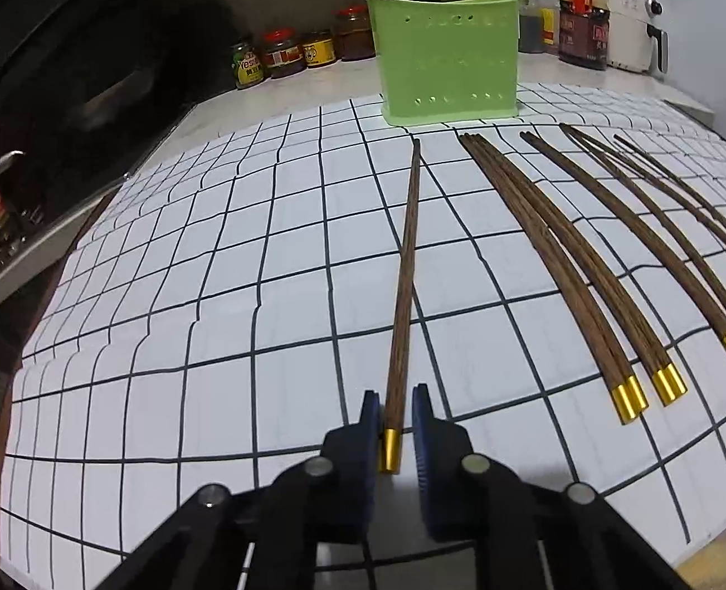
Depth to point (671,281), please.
It's roughly 136 millimeters from the lens.
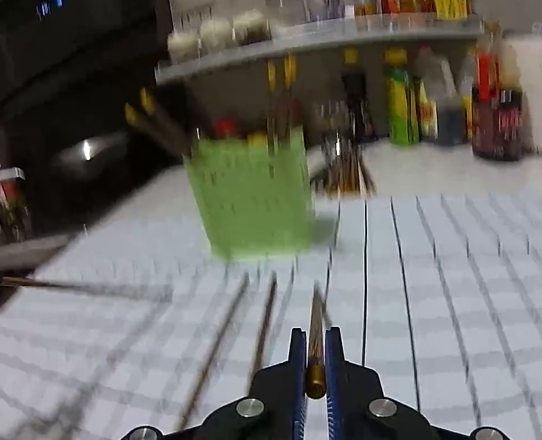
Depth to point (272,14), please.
It's roughly 724 millimeters from the lens.
